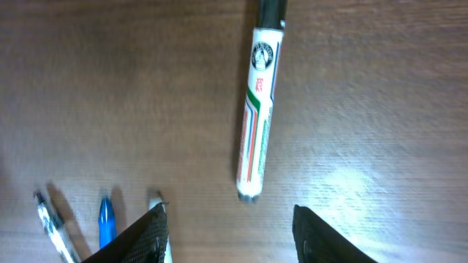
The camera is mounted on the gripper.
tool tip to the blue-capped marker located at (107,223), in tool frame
Left 9.1 cm, down 6.2 cm and forward 5.6 cm
